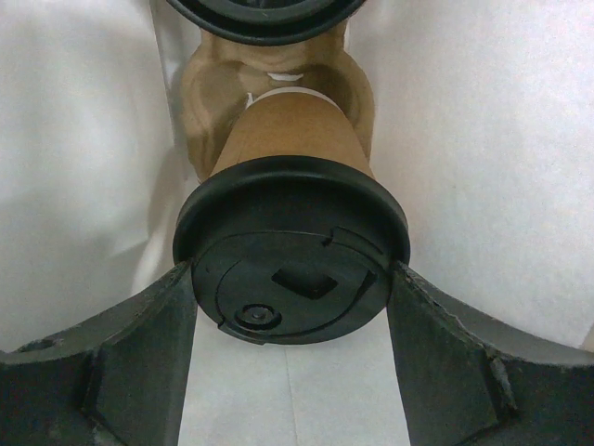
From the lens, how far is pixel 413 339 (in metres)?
0.114

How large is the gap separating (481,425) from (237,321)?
9.4cm

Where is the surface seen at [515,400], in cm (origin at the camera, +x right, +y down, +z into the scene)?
(3.4, 2.8, 6.1)

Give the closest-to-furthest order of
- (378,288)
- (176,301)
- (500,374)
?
1. (500,374)
2. (176,301)
3. (378,288)

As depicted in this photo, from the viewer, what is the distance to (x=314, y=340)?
159 mm

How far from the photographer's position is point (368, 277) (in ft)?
0.439

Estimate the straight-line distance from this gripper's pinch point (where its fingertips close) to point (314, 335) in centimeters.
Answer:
2.9

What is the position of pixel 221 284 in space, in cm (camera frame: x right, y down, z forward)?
(-2.6, 2.1, 13.6)

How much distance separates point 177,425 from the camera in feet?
0.387

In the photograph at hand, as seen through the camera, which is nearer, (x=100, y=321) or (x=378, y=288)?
(x=100, y=321)

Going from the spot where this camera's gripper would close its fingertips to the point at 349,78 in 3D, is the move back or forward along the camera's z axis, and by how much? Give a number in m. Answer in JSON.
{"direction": "forward", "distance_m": 0.068}

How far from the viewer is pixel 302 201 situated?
130 mm

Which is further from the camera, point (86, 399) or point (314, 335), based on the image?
point (314, 335)

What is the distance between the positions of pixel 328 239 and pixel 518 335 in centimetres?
6.0

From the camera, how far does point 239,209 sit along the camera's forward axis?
0.131 meters

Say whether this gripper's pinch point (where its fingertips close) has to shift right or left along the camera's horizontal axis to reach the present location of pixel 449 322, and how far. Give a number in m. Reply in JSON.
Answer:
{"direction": "right", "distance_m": 0.036}

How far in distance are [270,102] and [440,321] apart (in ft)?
0.448

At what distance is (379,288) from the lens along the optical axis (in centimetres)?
13.7

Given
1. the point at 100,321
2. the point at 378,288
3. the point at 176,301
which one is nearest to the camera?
the point at 100,321

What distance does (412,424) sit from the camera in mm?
114

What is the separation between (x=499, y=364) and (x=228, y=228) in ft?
0.282

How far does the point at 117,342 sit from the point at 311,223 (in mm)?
67

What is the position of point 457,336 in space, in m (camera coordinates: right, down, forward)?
(0.034, 0.024, 0.084)

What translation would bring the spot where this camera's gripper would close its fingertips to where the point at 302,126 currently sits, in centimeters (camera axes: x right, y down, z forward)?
(0.3, -5.6, 1.2)

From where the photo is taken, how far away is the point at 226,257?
130 mm

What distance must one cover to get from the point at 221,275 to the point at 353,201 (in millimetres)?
51

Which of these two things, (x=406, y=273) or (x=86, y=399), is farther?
(x=406, y=273)
